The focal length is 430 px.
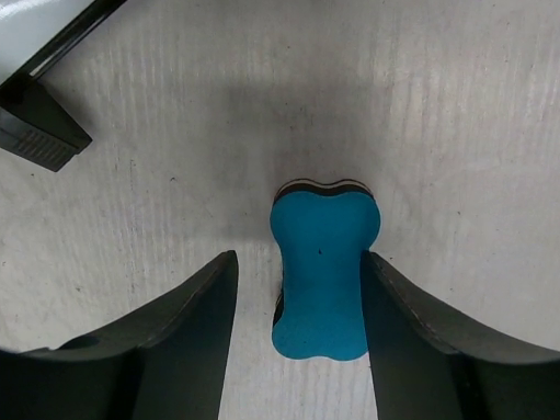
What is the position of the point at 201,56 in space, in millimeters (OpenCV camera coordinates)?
(-29, -56, 158)

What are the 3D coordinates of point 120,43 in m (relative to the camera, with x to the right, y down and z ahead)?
(-0.058, -0.061, 0.159)

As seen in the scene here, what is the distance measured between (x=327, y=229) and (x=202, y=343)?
0.222 ft

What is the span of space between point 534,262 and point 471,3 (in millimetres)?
106

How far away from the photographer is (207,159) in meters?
0.170

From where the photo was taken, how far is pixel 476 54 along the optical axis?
0.496 ft

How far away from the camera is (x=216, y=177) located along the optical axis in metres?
0.172

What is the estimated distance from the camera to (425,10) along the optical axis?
0.486 ft

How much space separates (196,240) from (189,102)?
0.185 feet

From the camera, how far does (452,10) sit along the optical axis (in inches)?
5.80

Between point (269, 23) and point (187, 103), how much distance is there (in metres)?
0.042

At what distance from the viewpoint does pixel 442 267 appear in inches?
6.94

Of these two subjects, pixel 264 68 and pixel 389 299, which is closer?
pixel 389 299

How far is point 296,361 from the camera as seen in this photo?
19.7cm

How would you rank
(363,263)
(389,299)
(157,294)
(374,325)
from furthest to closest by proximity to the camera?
(157,294), (363,263), (374,325), (389,299)

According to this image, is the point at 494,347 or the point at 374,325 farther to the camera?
the point at 374,325

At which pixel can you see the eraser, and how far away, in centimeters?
(323, 275), 15.8 centimeters

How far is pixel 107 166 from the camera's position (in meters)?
0.174
